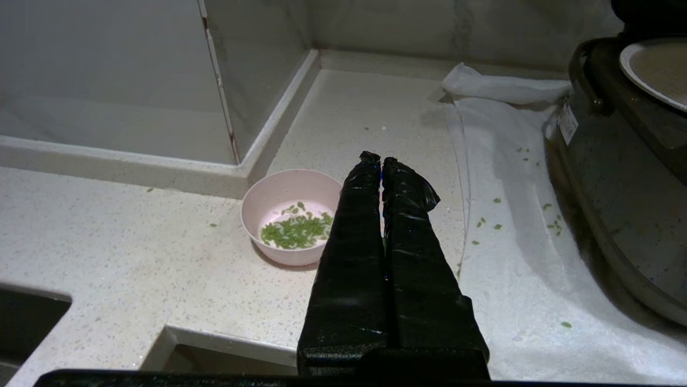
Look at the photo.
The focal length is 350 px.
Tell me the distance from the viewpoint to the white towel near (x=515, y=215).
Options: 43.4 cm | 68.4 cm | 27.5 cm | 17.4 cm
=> 43.4 cm
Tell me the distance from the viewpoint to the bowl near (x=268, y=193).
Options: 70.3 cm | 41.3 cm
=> 41.3 cm
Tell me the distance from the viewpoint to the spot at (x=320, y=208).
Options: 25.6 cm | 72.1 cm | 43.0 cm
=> 43.0 cm
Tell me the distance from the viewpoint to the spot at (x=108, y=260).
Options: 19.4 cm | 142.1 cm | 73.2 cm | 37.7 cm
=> 37.7 cm
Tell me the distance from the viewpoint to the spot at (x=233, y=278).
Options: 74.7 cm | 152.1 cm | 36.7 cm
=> 36.7 cm
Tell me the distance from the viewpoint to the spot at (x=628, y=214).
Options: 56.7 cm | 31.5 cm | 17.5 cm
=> 31.5 cm
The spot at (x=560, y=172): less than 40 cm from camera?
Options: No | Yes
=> No
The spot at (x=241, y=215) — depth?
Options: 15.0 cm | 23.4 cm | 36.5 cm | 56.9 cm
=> 36.5 cm
